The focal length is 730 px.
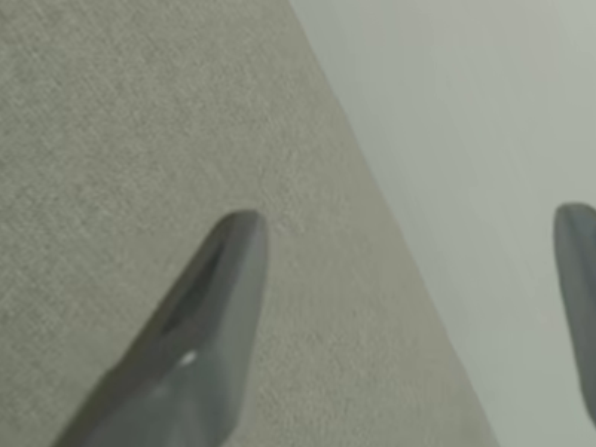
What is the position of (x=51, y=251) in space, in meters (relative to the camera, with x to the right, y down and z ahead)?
(-0.067, 0.007, 0.218)

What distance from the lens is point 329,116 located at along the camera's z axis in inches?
16.68

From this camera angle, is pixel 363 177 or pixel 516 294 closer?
pixel 363 177

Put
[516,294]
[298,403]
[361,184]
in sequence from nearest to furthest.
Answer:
[298,403], [361,184], [516,294]

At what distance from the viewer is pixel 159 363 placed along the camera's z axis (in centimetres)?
8.3

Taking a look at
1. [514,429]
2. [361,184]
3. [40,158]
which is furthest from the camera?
[514,429]

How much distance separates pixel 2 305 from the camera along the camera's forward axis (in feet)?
0.661

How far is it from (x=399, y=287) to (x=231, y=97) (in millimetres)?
188

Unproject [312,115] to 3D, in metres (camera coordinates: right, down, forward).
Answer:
(0.008, -0.060, 0.403)

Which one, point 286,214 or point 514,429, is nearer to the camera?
point 286,214

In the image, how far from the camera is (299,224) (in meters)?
0.351

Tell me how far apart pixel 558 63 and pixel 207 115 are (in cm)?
41.8

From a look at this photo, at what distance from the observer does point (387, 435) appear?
1.258ft

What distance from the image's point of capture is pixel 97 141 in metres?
0.242

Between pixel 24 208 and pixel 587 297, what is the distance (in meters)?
0.168

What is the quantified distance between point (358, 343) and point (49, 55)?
8.36 inches

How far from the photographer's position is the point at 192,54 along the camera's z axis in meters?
0.302

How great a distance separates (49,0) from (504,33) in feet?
1.511

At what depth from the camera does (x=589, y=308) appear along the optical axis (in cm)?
8.4

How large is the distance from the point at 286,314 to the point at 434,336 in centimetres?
20.6

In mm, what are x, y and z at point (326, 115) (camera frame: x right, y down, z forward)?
(16, -63, 421)

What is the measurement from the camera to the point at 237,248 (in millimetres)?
99

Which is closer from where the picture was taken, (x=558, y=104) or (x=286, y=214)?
(x=286, y=214)
